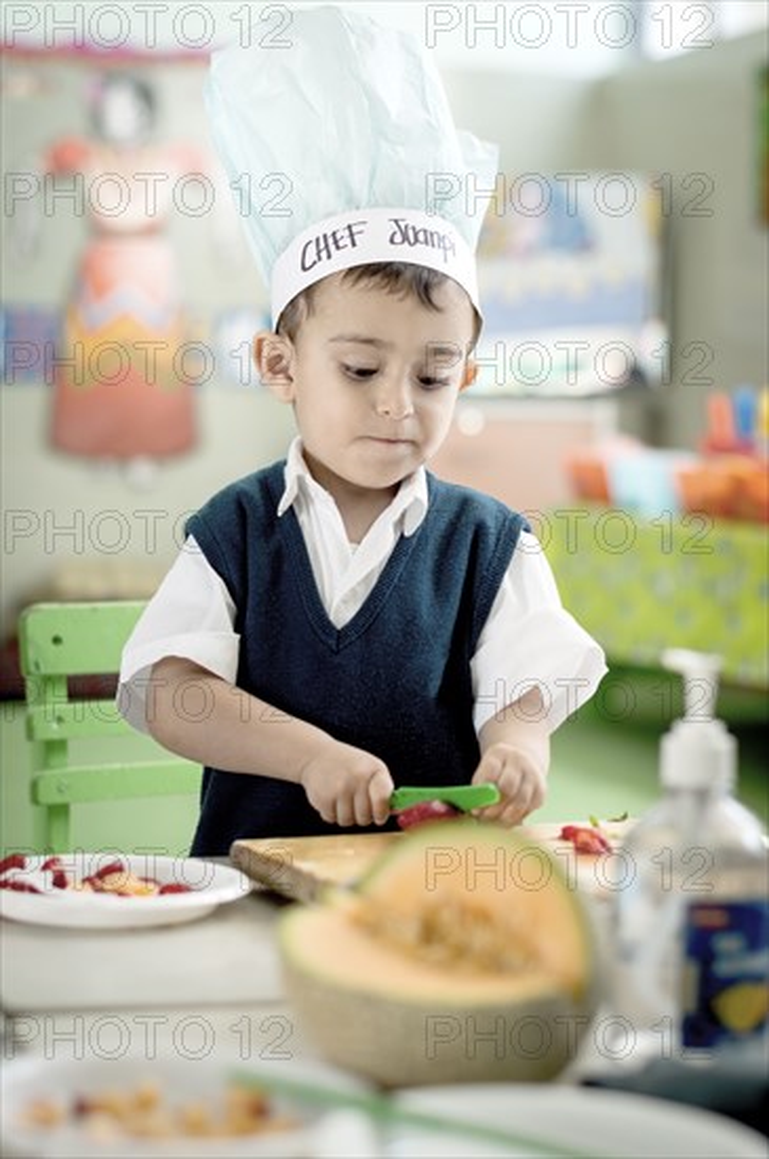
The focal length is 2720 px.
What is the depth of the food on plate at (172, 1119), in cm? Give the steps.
Endpoints: (22, 1120), (278, 1112)
True size ≈ 11.5 cm
Size in the image = √((278 − 22)² + (1120 − 1112)²) = 256 px
Depth = focal length × true size / size in the image = 2720 × 11.5 / 256 = 122.2 cm
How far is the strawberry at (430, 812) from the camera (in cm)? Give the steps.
Endpoints: (396, 820), (455, 807)
True size ≈ 3.8 cm
Size in the image = √((455 − 396)² + (820 − 807)²) = 60 px
Depth = focal length × true size / size in the image = 2720 × 3.8 / 60 = 172.3 cm
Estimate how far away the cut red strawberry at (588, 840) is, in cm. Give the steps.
Endpoints: (560, 839), (610, 843)
True size ≈ 3.2 cm
Size in the image = √((610 − 560)² + (843 − 839)²) = 50 px
Depth = focal length × true size / size in the image = 2720 × 3.2 / 50 = 174.1 cm
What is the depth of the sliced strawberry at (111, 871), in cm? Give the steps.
Endpoints: (93, 875), (124, 866)
True size ≈ 2.0 cm
Size in the image = √((124 − 93)² + (875 − 866)²) = 32 px
Depth = focal length × true size / size in the image = 2720 × 2.0 / 32 = 170.0 cm
